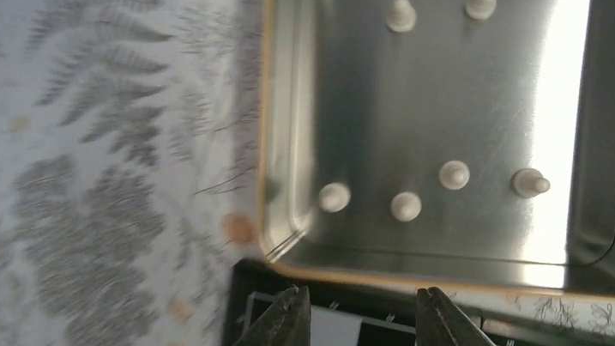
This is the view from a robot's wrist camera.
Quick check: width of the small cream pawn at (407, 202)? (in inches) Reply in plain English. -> roughly 0.7 inches
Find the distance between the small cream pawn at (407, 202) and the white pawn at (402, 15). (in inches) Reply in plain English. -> I get 3.9 inches.
